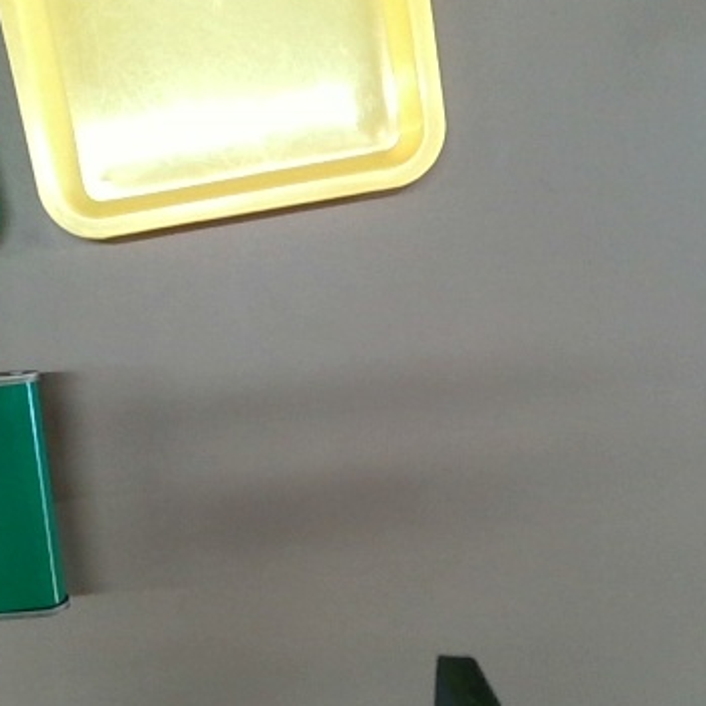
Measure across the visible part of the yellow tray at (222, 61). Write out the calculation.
True span ≈ 26.3 cm
Edges: (14, 75), (431, 23)
Apparent span = √((431 − 14)² + (75 − 23)²) = 420 px
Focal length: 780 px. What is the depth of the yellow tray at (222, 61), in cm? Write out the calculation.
Distance = focal length × true span / apparent span = 780 × 26.3 / 420 = 48.8 cm
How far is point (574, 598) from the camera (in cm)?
57.8
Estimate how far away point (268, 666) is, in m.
0.59
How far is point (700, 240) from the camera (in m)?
0.53
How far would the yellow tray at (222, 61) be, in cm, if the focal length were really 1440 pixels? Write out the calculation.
Distance = focal length × true span / apparent span = 1440 × 26.3 / 420 = 90.2 cm
